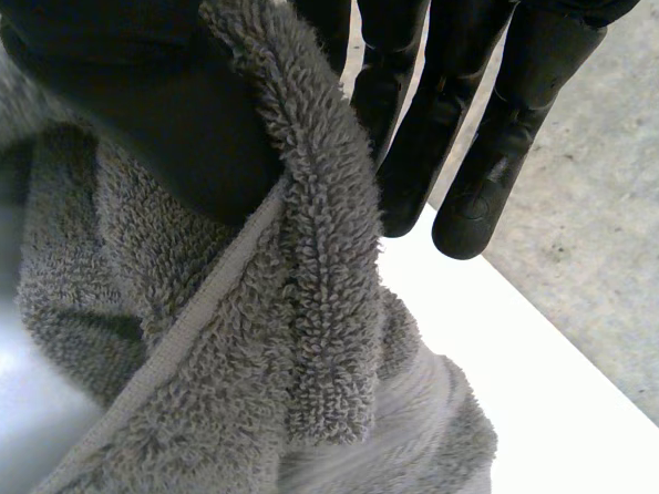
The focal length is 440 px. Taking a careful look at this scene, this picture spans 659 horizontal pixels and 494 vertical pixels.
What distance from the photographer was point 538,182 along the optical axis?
565mm

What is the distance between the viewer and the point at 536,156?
1.847 ft

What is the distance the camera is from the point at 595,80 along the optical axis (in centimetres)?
51.8

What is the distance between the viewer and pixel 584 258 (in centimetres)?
54.9

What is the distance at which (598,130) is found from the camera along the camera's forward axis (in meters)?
0.523

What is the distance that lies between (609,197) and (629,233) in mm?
48

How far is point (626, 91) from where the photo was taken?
19.85 inches

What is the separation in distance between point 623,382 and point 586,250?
171 mm

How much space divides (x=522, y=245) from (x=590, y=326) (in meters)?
0.132

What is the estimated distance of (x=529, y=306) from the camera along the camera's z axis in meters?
0.570

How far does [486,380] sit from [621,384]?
0.260m

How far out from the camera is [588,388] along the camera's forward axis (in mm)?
501

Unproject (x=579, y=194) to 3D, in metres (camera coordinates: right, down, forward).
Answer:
(0.313, -0.066, 0.543)

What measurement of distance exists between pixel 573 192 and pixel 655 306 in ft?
0.539

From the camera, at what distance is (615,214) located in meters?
0.525

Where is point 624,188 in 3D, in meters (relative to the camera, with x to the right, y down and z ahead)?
(0.351, -0.069, 0.517)

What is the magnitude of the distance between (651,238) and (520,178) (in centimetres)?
16.4

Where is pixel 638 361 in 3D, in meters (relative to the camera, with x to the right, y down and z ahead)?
(0.379, 0.141, 0.533)
